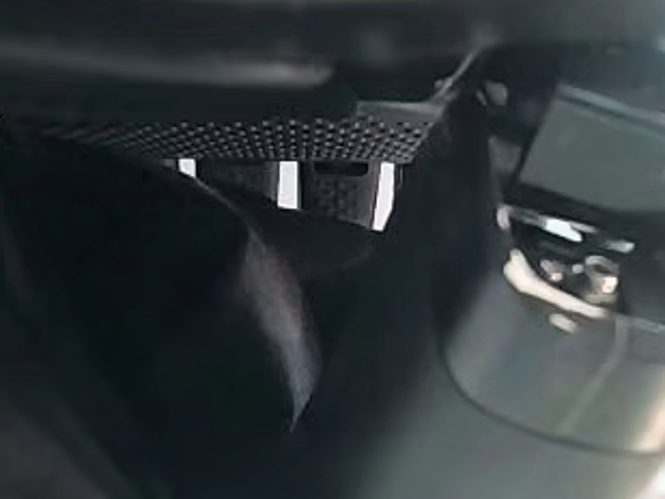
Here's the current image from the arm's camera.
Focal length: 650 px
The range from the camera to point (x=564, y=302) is 6 centimeters.
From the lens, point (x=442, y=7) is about 6 centimeters away.
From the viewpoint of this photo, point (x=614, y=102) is 6 centimeters away.
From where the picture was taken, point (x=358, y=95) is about 7 centimeters away.
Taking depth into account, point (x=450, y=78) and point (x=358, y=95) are 1 centimeter apart.
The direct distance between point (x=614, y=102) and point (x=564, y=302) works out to 2 centimeters.
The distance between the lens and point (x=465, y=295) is 6 centimeters.
